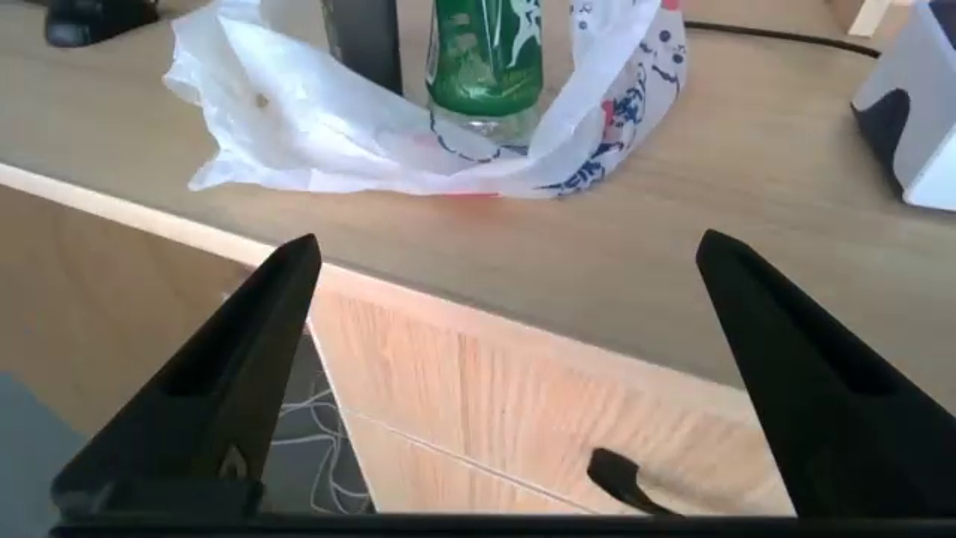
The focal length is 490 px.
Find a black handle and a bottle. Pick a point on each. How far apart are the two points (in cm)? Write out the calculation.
Black handle: at (613, 470), depth ~ 23.4 cm
Bottle: at (483, 73), depth ~ 27.1 cm
Offset in the image plane ~ 21.6 cm
Depth offset = 27.1 - 23.4 = 3.7 cm
Distance = sqrt(offset in the image plane**2 + depth offset**2) = sqrt(21.6**2 + 3.7**2) = 21.9 cm
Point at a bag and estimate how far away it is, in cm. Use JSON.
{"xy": [317, 133], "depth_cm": 22.8}
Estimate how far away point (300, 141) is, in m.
0.229
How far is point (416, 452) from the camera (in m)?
0.347
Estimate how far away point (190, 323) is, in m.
1.130
